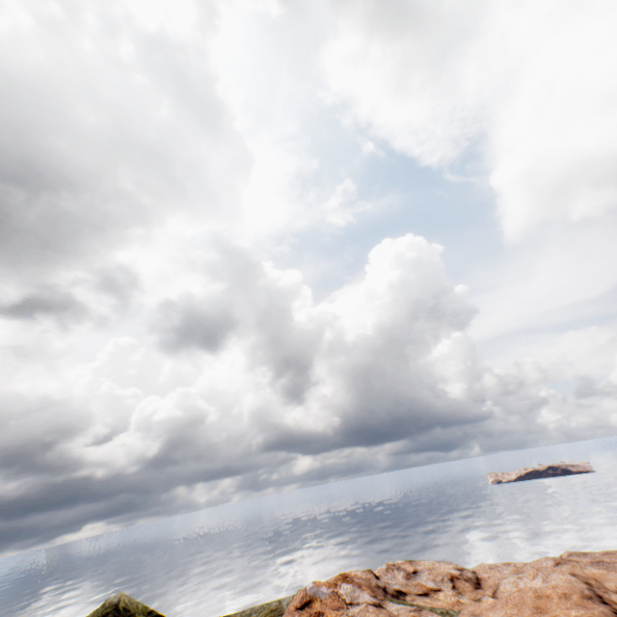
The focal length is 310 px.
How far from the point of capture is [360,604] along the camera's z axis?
20328 mm

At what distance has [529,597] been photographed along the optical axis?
26625 mm

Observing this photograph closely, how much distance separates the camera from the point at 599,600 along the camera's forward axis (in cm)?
2619

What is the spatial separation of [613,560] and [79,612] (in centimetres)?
11484

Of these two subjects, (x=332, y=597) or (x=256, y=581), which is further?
(x=256, y=581)

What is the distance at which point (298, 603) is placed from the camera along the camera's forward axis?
22719mm

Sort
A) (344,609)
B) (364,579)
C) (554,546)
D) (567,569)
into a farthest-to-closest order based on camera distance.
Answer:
1. (554,546)
2. (567,569)
3. (364,579)
4. (344,609)

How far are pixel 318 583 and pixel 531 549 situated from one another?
77.1 m

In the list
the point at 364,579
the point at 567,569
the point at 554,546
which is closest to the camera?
the point at 364,579

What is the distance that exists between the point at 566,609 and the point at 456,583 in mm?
11615

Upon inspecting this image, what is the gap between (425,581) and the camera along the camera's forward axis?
108 feet

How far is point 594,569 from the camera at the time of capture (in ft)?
109

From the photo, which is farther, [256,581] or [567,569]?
[256,581]

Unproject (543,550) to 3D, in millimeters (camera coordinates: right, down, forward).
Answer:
(52124, 53837, 68500)

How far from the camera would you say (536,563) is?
35.2m

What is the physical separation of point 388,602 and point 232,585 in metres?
77.5

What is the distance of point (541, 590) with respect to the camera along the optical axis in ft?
89.1

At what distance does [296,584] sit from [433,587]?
57537 mm

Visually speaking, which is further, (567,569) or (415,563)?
(415,563)

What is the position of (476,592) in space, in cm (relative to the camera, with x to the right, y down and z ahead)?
(1755, 2962, 3219)

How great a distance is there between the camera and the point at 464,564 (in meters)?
68.4

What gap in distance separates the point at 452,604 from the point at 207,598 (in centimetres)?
7277

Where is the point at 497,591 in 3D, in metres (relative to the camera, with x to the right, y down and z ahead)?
(19.84, 29.64, 32.31)
